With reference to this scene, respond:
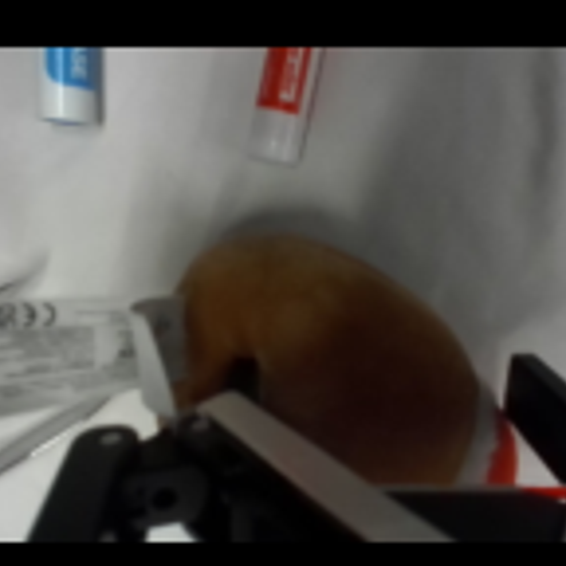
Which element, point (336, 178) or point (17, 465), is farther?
point (17, 465)

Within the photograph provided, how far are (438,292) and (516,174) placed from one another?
4.9 cm

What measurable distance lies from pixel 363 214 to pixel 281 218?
0.096 ft

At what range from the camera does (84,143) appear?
0.544 ft

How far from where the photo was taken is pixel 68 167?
167 millimetres

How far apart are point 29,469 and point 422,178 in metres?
0.188

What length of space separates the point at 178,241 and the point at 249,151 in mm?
41

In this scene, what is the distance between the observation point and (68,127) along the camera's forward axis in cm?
16.5

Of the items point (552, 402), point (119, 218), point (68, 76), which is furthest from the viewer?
point (119, 218)

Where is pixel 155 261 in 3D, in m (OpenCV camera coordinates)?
(-0.046, -0.008, 0.173)

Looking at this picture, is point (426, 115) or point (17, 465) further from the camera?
point (17, 465)

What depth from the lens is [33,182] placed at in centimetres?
16.8

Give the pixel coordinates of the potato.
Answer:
[339, 336]

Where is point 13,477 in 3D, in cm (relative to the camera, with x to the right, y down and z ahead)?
(-10.8, 7.8, 18.9)

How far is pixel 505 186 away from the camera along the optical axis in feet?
0.549

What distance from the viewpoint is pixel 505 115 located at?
0.163 metres

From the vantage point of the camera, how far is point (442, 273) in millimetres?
173

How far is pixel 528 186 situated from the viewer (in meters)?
0.167
